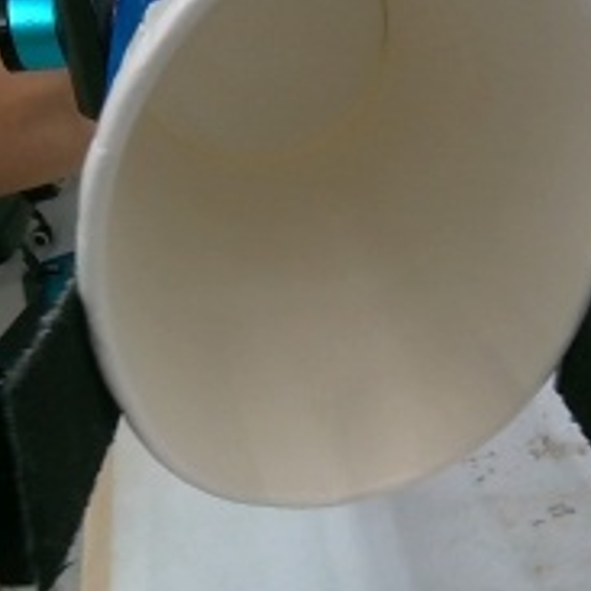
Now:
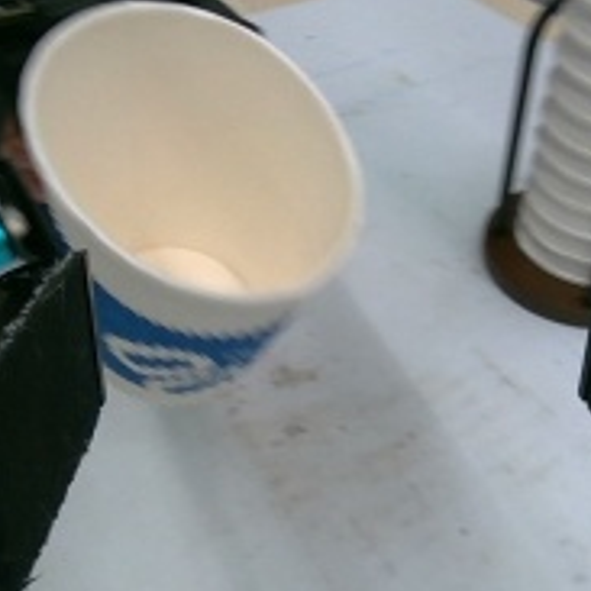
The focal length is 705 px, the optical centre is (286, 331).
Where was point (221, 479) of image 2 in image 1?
[463, 557]
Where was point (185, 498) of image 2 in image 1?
[417, 574]
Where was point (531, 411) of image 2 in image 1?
out of view
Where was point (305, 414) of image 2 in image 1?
[573, 493]
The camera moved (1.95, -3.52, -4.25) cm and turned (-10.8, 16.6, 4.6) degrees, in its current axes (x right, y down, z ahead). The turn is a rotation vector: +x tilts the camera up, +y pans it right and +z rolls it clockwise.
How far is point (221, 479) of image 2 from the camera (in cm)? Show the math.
Same point in image 1: (463, 557)
Lens distortion: small
Without the rotation = (463, 557) rotated by (10.8, -16.6, -4.6) degrees = (263, 406)
Shift in y = 406 − 479 = -73 px
Pixels from centre = 406 − 331 = 75 px
Depth = (focal length × move down − pixels from centre × move ahead) / shift = (705 × (-3.52) − 75 × (-4.25)) / (-73) = (-2481.6 − (-318.75)) / (-73) = -2162.85 / (-73) = 29.6 cm
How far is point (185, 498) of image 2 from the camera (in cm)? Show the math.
Same point in image 1: (417, 574)
Lens distortion: small
Without the rotation = (417, 574) rotated by (10.8, -16.6, -4.6) degrees = (222, 427)
Shift in y = 427 − 498 = -71 px
Pixels from centre = 427 − 331 = 96 px
Depth = (focal length × move down − pixels from centre × move ahead) / shift = (705 × (-3.52) − 96 × (-4.25)) / (-71) = (-2481.6 − (-408)) / (-71) = -2073.6 / (-71) = 29.2 cm
